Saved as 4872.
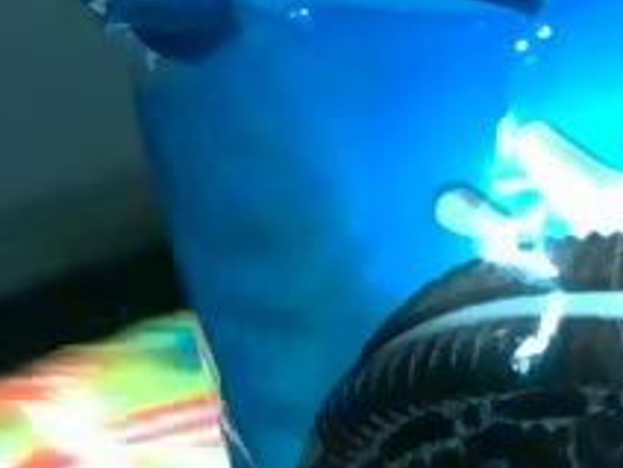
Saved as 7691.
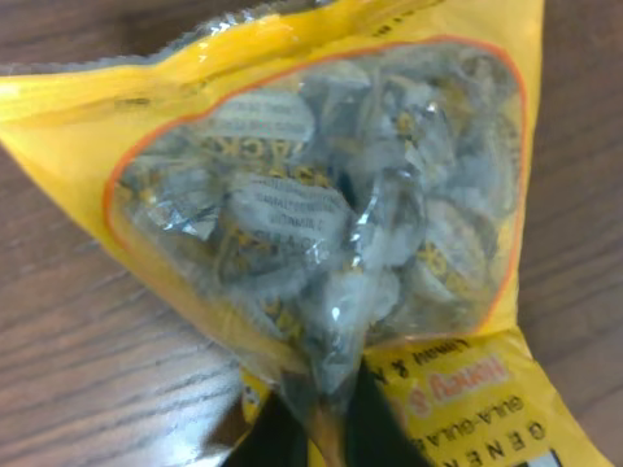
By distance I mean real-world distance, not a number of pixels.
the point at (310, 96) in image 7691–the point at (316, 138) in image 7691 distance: 1.0 centimeters.
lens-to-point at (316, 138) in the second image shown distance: 9.7 centimeters.
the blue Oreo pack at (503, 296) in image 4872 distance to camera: 6.0 centimeters.
